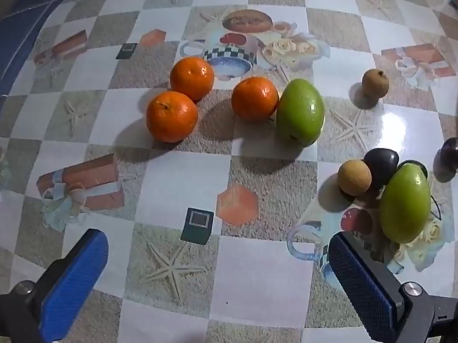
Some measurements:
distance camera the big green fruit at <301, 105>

Its depth is about 172 millimetres.

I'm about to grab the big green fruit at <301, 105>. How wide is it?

The big green fruit at <301, 105>: about 34 millimetres.

